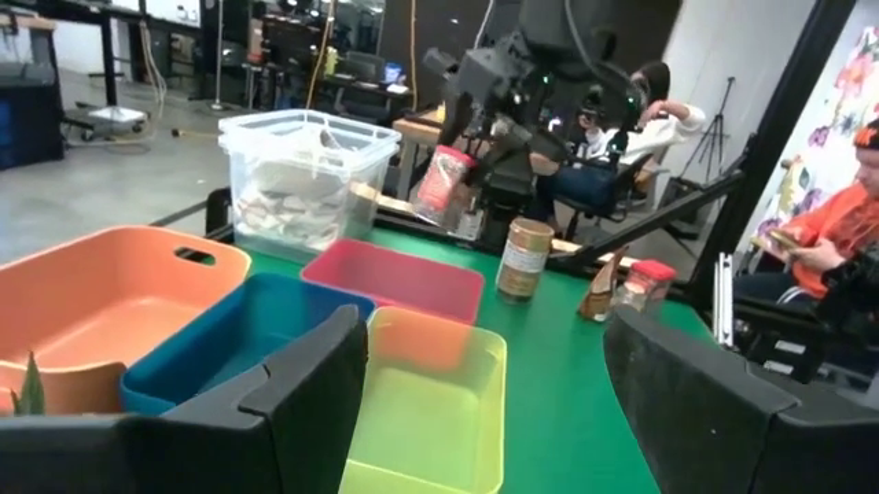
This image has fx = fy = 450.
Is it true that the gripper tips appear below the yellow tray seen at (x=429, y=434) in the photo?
no
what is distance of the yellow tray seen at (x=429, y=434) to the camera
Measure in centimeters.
40.3
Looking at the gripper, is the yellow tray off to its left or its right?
left
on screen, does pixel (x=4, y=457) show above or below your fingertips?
below
